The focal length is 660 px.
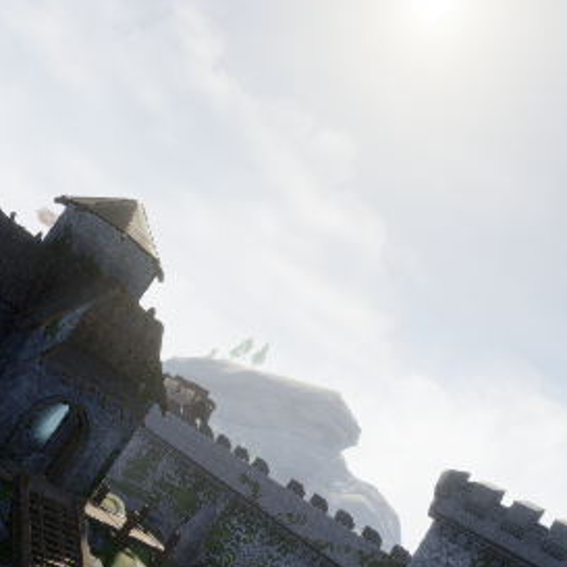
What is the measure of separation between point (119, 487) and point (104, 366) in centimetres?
2970

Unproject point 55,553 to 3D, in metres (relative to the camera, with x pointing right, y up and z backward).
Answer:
(-9.23, -10.96, -25.05)

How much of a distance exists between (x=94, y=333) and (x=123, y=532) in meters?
9.24

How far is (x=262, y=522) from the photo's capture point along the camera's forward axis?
50.9 meters

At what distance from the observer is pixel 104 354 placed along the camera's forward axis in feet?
97.8

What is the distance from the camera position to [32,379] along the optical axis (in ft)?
90.6

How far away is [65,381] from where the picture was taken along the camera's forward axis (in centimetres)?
2869

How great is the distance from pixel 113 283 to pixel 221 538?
28.8 m

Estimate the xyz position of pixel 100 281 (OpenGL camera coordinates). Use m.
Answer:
(-8.49, -0.15, -30.89)

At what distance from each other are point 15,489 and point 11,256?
34.6 feet

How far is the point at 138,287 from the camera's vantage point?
34498 millimetres

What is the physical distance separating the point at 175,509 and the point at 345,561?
1879 centimetres

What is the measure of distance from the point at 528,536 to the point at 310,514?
56.9ft

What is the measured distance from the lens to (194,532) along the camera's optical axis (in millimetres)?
53061

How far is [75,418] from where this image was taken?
32602 millimetres

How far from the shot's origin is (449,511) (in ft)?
130

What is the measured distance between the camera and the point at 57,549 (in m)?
24.4

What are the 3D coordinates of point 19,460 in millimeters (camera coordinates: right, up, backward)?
(-15024, -10189, -36118)
